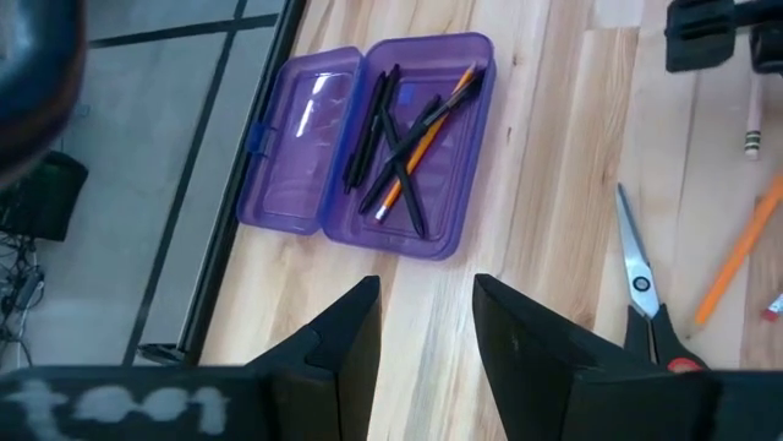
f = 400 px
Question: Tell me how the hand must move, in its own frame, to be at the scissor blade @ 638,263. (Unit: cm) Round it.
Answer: right: 17, then down: 7, then forward: 17

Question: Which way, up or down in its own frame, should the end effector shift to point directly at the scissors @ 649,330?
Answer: down

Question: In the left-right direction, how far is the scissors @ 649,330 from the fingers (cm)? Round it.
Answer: right: 17

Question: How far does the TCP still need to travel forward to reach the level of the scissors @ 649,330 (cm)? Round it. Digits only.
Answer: 14

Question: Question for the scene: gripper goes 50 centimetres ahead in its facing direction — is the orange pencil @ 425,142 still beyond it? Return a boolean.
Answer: False

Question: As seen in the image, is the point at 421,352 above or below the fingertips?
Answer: Below

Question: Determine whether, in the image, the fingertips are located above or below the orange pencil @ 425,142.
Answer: Below

